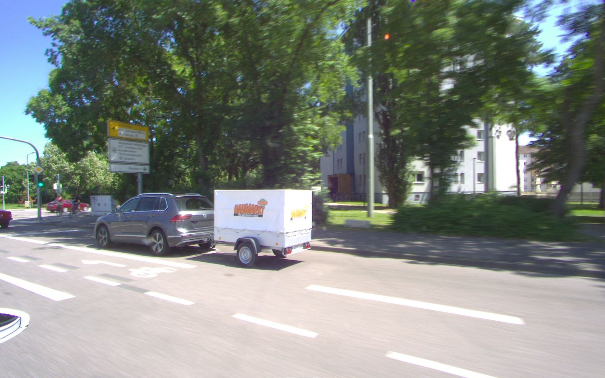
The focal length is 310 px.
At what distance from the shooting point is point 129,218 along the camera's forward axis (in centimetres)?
875

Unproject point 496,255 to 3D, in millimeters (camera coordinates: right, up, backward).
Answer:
(4666, -1401, -7447)

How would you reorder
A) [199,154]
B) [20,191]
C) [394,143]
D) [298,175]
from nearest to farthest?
[298,175] → [199,154] → [394,143] → [20,191]

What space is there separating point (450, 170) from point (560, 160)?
36.3 feet

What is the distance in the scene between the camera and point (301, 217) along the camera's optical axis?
658cm

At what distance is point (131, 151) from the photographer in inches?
706

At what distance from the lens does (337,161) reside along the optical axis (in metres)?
47.0

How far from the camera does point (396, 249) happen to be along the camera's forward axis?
8.32 m

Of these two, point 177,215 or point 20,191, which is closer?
point 177,215

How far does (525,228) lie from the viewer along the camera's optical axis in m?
9.30

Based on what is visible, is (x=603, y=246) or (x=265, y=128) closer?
(x=603, y=246)

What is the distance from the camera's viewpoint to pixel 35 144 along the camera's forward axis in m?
21.5

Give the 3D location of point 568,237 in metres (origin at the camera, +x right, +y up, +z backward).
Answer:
(7.54, -1.16, -8.78)

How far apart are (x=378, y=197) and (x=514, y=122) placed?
23556 mm

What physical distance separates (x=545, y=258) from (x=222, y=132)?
1565 cm

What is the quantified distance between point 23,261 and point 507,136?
47.5m

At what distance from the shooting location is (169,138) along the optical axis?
65.8ft

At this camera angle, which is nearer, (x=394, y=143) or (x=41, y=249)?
(x=41, y=249)

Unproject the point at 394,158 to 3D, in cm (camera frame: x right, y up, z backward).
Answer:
(792, 297, -2666)

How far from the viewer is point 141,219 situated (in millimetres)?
8561

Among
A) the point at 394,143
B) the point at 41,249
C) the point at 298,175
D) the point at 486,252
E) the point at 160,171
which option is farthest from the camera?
the point at 394,143

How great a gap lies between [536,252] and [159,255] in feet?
31.3

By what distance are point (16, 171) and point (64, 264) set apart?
9946cm
